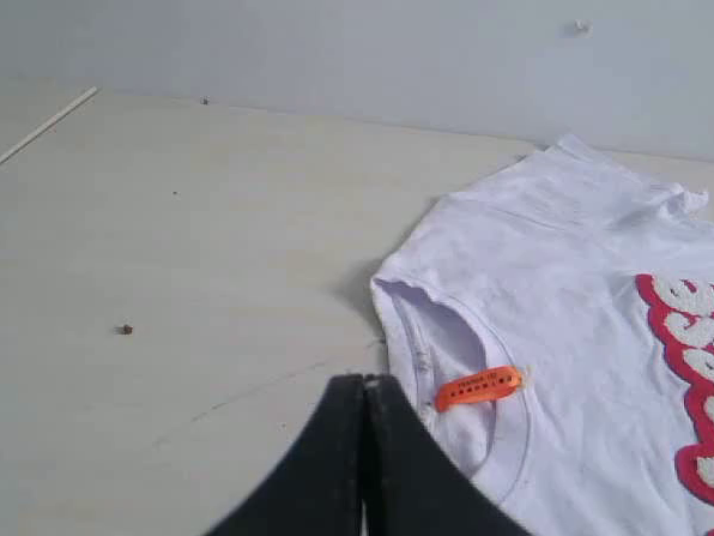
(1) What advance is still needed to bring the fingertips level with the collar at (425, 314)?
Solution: Looks like 263 millimeters.
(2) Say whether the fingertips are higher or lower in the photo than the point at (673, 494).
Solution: In the photo, the fingertips appear higher than the point at (673, 494).
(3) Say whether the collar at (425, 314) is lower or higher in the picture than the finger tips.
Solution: The collar at (425, 314) is higher in the picture.
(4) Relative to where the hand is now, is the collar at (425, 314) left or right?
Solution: I'd say right.
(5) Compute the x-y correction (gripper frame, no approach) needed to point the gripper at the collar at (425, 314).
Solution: It's 43 millimeters right and 104 millimeters down in the gripper's frame.
